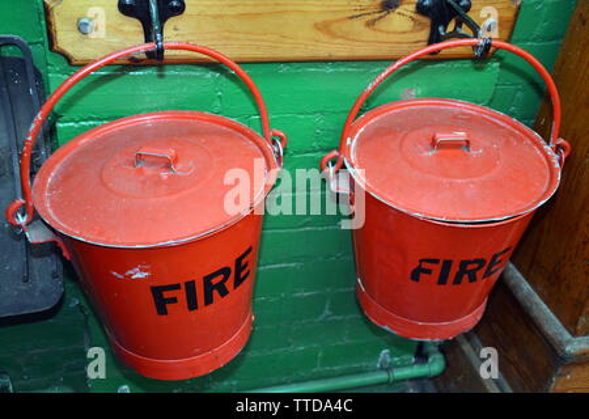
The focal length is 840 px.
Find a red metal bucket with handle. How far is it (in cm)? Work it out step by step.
Location: (159, 225)
Edges: (117, 53), (195, 375)
Size in pixels = sqrt((195 - 117)**2 + (375 - 53)**2) = 331 px
Actual size ~ 38.6 cm
Depth = focal length * actual size / size in pixels = 840 * 38.6 / 331 = 98.0 cm
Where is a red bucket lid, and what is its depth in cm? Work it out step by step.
Location: (153, 180)
Edges: (35, 198), (274, 159)
Size in pixels = sqrt((274 - 35)**2 + (198 - 159)**2) = 242 px
Actual size ~ 28.1 cm
Depth = focal length * actual size / size in pixels = 840 * 28.1 / 242 = 97.5 cm
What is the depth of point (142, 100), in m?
1.099
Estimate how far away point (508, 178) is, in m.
1.011
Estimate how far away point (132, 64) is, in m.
1.070
